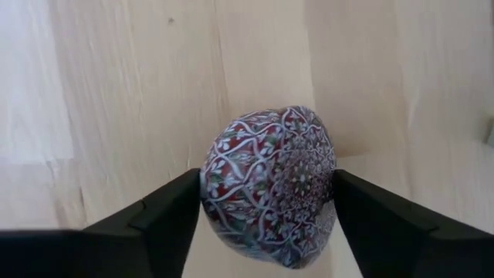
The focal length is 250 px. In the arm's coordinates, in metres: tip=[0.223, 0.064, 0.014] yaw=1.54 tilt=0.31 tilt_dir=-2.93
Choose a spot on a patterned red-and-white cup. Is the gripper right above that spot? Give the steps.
Patterned red-and-white cup: pixel (270, 185)
Where the gripper would land: (269, 180)
Offset right in the image ≈ 0.000 m
Offset up in the image ≈ 0.004 m
Image right, in the arm's axes = (cos(yaw), sin(yaw)) = (cos(1.54), sin(1.54)) = (0.031, 1.000)
Image up, in the arm's axes = (-sin(yaw), cos(yaw)) = (-1.000, 0.031)
Move = offset right · image right + offset up · image up = 0.000 · (0.031, 1.000) + 0.004 · (-1.000, 0.031) = (-0.004, 0.000) m
Goal = tip + move = (0.223, 0.064) + (-0.004, 0.000) = (0.219, 0.064) m
Length of the move = √((-0.004)² + 0.000²) = 0.004 m
Lined up (within 0.02 m)? 0.004 < 0.02, so yes
